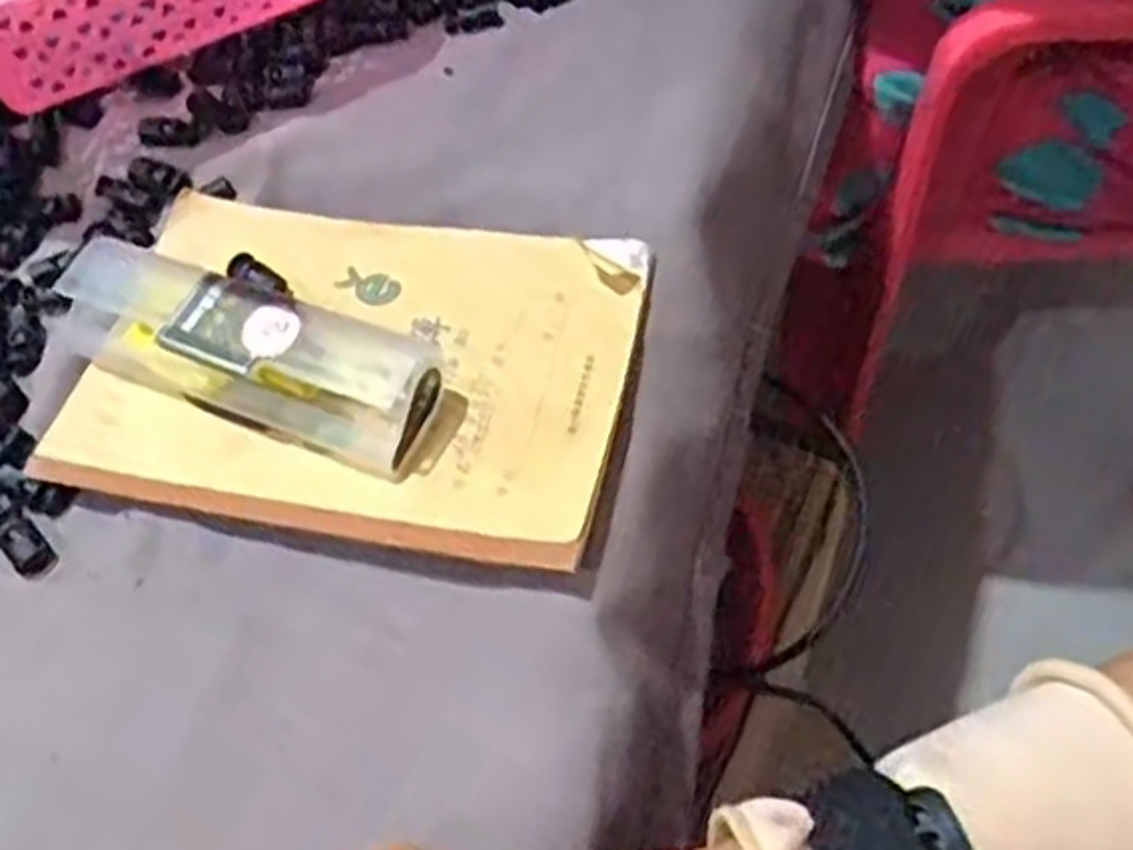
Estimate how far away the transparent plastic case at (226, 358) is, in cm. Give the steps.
Edge pixels: (56, 290), (434, 418)
Physical size ≈ 14.9 cm
Size in pixels = √((434 − 56)² + (418 − 290)²) = 399 px
Focal length ≈ 1140 px
Depth = focal length × physical size ÷ size in pixels = 1140 × 14.9 ÷ 399 = 42.6 cm
